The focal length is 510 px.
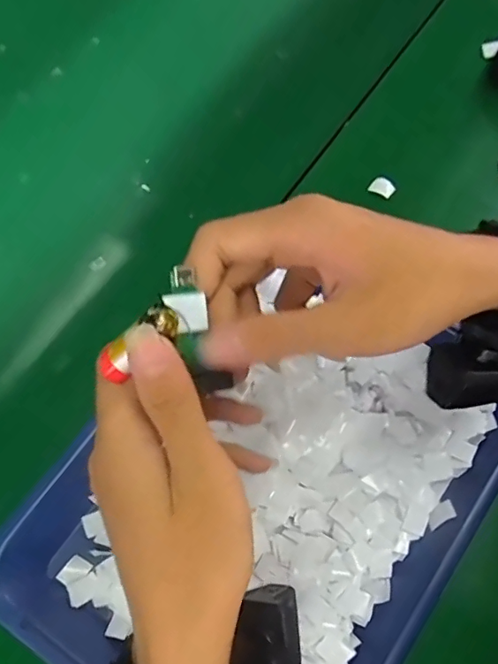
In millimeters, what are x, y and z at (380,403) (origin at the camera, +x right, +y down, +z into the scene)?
(94, 52, 356)

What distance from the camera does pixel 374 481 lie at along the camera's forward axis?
342 mm

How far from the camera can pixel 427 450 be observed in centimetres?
34.7

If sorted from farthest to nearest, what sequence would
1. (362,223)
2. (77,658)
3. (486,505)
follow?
(486,505), (77,658), (362,223)

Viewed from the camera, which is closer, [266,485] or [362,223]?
[362,223]

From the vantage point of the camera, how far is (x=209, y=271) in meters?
0.215

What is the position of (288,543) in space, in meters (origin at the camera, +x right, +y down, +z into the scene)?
(0.027, 0.141, 0.323)

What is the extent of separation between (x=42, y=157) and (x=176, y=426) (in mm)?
464

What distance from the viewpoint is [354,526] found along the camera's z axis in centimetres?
33.2

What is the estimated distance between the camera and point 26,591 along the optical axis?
1.041 feet

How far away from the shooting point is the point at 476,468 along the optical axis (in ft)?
1.104

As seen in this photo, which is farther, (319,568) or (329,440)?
(329,440)

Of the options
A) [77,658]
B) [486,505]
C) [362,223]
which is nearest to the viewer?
[362,223]

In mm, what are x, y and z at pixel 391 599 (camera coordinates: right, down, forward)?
(94, 175, 313)

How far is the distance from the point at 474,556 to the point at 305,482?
0.420 ft

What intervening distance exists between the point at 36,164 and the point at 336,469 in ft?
1.447

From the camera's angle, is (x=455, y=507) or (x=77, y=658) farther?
(x=455, y=507)

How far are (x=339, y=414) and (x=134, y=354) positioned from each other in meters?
0.208

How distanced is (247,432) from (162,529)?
181 millimetres

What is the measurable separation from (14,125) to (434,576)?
55.7 cm

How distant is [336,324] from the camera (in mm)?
204

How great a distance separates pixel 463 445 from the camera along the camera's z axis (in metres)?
0.349

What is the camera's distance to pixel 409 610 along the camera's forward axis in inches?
12.27
